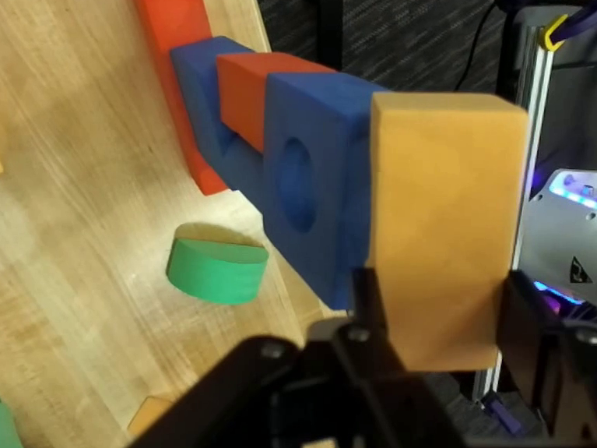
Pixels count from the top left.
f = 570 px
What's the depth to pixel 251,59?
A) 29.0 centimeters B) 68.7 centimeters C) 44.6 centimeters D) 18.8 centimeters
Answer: A
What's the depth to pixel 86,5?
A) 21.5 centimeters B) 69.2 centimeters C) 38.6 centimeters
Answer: C
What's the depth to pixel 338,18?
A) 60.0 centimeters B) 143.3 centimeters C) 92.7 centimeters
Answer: B
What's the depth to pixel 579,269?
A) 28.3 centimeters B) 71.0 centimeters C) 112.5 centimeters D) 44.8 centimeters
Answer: B
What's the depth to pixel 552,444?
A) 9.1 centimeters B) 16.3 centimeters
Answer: A
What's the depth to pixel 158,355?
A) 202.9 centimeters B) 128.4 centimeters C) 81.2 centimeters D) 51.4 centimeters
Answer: D
